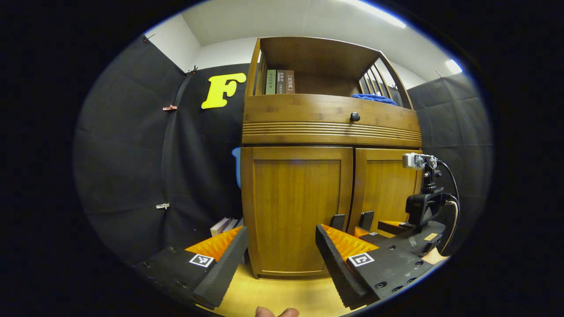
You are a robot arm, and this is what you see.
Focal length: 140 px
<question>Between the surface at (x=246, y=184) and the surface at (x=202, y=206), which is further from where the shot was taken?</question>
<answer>surface at (x=202, y=206)</answer>
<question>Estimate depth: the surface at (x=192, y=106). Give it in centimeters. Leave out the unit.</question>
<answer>74.6</answer>
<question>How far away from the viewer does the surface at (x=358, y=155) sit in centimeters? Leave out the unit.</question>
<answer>31.9</answer>
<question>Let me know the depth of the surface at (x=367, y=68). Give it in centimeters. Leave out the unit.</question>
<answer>49.2</answer>
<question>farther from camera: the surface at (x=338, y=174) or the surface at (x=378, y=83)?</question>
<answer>surface at (x=378, y=83)</answer>
